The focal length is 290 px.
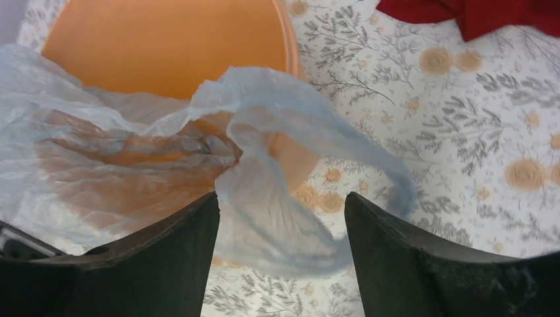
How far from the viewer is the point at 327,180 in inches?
16.21

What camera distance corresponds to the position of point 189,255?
0.331ft

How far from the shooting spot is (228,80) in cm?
17.4

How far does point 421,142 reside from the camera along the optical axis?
38.1 centimetres

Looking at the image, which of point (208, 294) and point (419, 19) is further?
point (208, 294)

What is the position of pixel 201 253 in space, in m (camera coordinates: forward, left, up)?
(0.116, 0.033, -0.037)

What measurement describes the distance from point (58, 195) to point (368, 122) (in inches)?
14.08

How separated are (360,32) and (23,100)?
402 mm

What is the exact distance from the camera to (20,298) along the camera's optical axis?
4.1cm

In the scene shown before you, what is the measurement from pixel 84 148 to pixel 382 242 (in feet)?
0.91

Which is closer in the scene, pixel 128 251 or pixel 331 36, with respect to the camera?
pixel 128 251

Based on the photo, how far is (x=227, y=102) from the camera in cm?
17.8

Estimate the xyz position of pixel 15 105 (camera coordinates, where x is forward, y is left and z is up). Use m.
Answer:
(0.231, 0.218, 0.046)

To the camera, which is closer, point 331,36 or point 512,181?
point 512,181

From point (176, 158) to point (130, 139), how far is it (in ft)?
0.19

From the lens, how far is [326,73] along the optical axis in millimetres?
427

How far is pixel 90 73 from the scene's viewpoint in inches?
11.02
